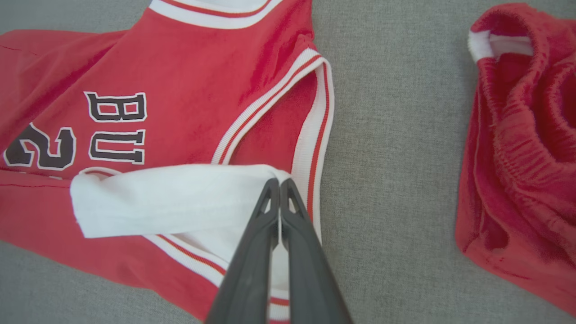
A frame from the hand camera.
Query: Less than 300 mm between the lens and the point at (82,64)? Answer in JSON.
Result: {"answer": true}
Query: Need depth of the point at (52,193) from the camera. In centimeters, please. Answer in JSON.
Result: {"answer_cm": 16.8}
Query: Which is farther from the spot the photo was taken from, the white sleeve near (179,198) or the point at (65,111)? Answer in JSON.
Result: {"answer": "point at (65,111)"}
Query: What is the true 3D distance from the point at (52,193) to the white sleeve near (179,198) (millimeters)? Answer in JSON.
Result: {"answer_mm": 131}
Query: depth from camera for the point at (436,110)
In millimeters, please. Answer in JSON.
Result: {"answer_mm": 140}
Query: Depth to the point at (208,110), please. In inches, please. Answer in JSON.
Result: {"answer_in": 6.3}
